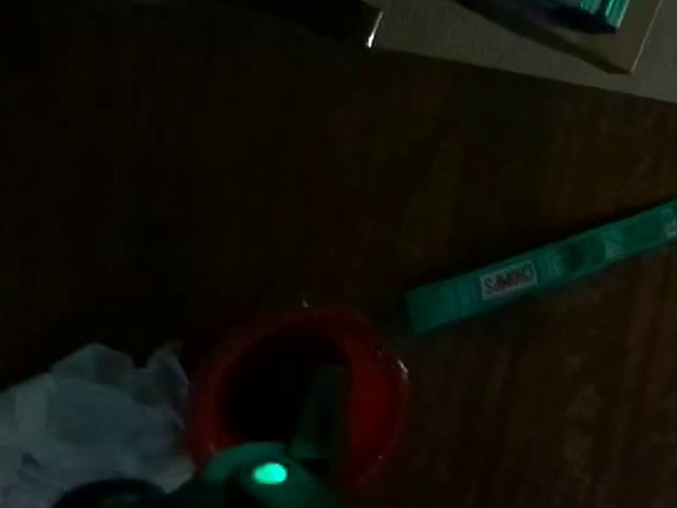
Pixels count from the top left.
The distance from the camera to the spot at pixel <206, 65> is 0.52 m.
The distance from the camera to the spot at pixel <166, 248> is 0.54 m.
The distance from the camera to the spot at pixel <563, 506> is 0.70 m.
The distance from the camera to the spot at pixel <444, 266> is 0.61 m.
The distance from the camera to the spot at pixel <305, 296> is 0.58 m.
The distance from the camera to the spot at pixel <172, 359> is 0.54 m.
